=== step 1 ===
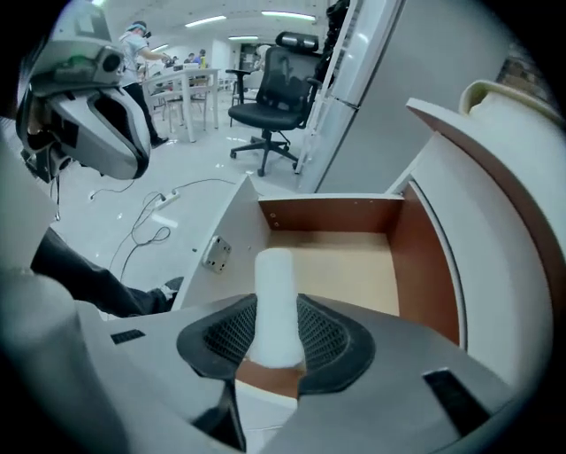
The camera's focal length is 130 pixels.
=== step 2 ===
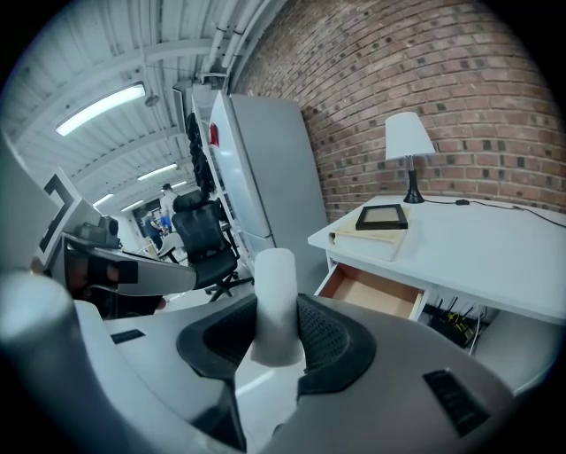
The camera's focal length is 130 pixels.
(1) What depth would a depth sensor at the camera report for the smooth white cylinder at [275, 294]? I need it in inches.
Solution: 3.8 inches
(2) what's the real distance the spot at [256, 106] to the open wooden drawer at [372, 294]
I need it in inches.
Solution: 41.7 inches
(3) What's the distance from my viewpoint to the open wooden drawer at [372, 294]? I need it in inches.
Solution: 15.3 inches
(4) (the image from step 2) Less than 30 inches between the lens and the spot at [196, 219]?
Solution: nope
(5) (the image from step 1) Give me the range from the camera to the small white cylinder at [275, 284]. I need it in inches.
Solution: 4.0 inches
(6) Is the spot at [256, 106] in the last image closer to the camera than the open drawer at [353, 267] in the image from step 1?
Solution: nope
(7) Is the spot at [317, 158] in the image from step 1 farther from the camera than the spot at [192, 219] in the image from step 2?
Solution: nope
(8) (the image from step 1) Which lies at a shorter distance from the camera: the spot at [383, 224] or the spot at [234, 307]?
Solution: the spot at [234, 307]
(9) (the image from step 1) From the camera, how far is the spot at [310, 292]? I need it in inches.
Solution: 8.8 inches
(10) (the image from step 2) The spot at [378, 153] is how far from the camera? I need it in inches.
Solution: 23.0 inches
